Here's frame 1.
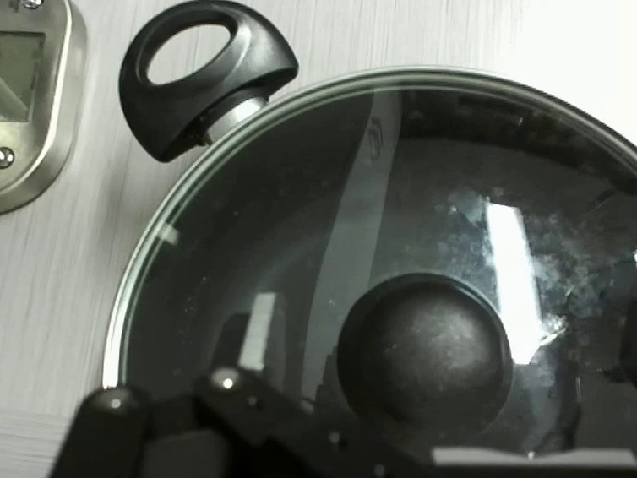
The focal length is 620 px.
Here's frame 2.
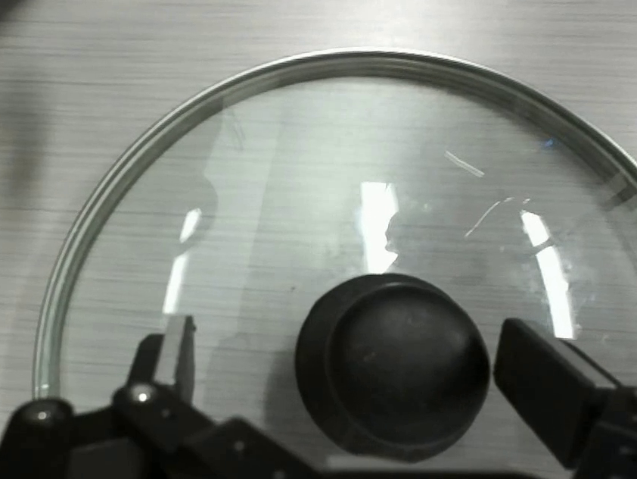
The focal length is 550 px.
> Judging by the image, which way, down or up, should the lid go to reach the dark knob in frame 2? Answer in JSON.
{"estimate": "down"}
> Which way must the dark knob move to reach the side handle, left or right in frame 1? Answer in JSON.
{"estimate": "left"}
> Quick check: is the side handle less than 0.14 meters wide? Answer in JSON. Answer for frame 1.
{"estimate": true}
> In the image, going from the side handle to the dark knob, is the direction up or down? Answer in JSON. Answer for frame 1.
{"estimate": "down"}
